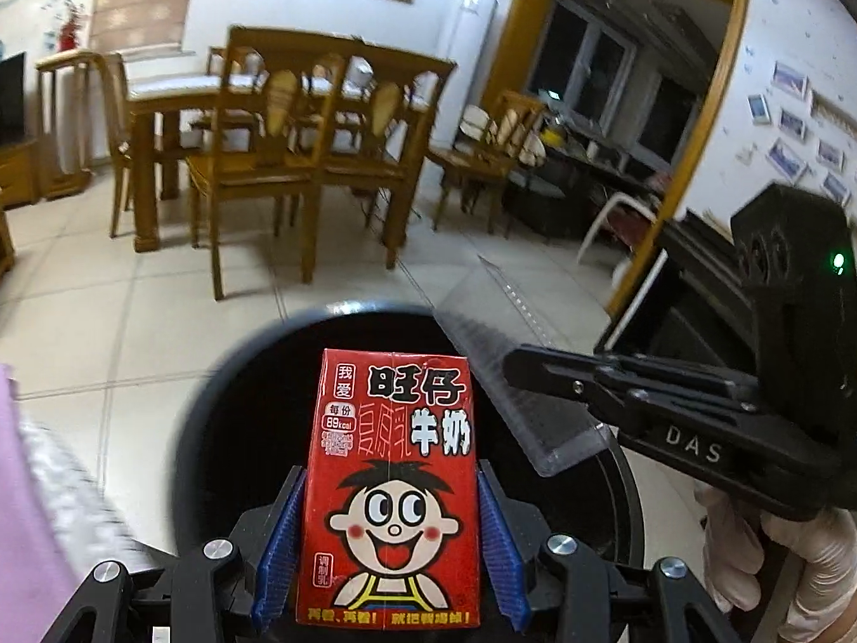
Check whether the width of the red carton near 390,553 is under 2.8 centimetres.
no
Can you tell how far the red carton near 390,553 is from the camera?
The camera sees the red carton near 390,553 at a depth of 9.4 centimetres.
